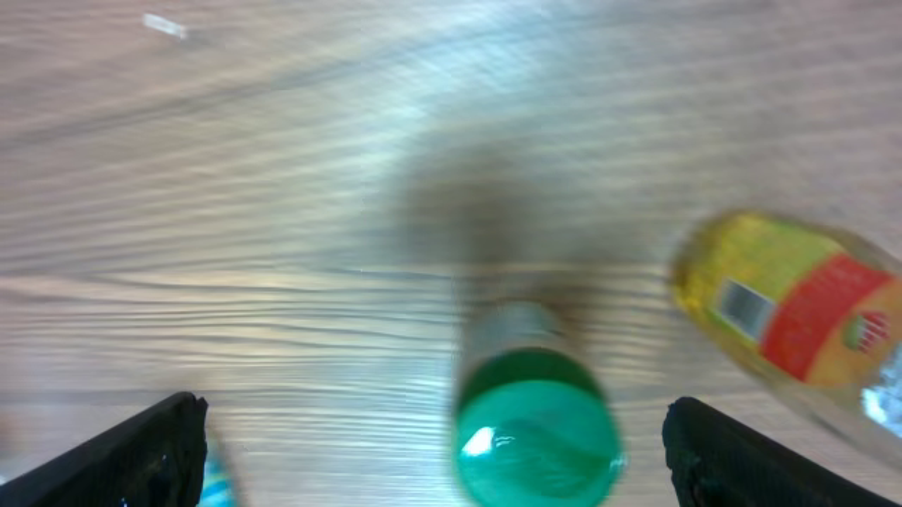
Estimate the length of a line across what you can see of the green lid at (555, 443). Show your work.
Physical span ≈ 5.7 cm
Edge pixels: (455, 443), (619, 443)
Span in pixels = 619 − 455 = 164 px
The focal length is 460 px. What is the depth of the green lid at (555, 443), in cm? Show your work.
Distance = focal length × physical span ÷ span in pixels = 460 × 5.7 ÷ 164 = 16.0 cm
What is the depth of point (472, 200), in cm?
23.1
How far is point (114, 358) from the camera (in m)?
0.267
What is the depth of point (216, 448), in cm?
27.8
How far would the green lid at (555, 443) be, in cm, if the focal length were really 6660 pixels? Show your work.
Distance = focal length × physical span ÷ span in pixels = 6660 × 5.7 ÷ 164 = 231.5 cm
